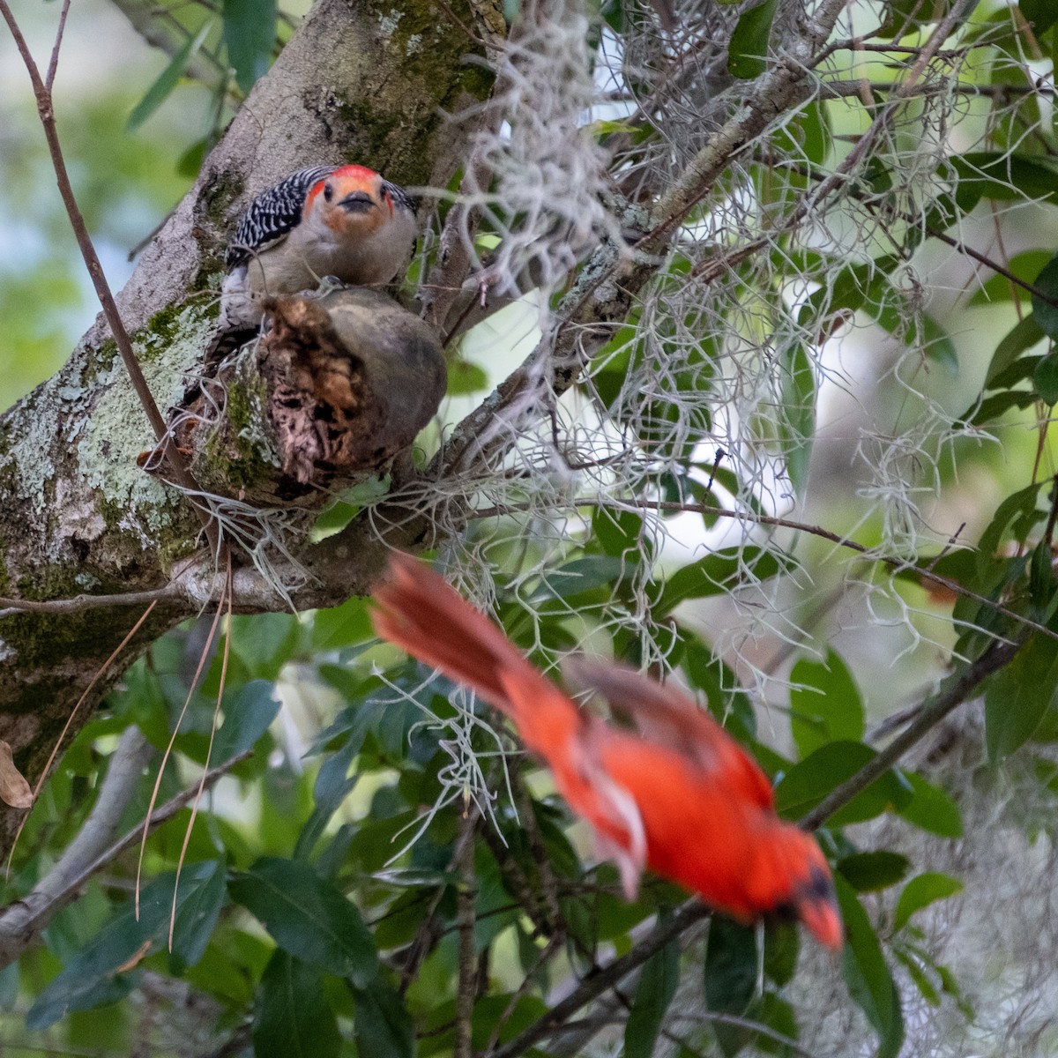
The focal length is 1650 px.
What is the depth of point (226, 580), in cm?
74.6
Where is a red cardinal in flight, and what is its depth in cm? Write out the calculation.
Pixel: (629, 771)
Edges: (384, 583), (841, 929)
Apparent span = √((841 − 384)² + (929 − 583)²) = 573 px
Real span ≈ 20.3 cm
Depth = focal length × real span / apparent span = 1650 × 20.3 / 573 = 58.5 cm
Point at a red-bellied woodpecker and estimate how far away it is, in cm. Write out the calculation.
Pixel: (316, 237)
Edges: (222, 286), (406, 195)
Apparent span = √((406 − 222)² + (286 − 195)²) = 205 px
Real span ≈ 9.9 cm
Depth = focal length × real span / apparent span = 1650 × 9.9 / 205 = 79.7 cm
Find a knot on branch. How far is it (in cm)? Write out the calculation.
Pixel: (313, 398)
Edges: (152, 458), (434, 331)
Apparent span = √((434 − 152)² + (458 − 331)²) = 309 px
Real span ≈ 12.3 cm
Depth = focal length × real span / apparent span = 1650 × 12.3 / 309 = 65.7 cm
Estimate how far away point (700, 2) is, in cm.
82.8
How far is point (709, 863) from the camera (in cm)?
57.4
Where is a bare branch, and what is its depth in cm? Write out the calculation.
Pixel: (916, 728)
Edges: (804, 827), (1026, 637)
Apparent span = √((1026 − 804)² + (827 − 637)²) = 292 px
Real span ≈ 15.6 cm
Depth = focal length × real span / apparent span = 1650 × 15.6 / 292 = 88.2 cm
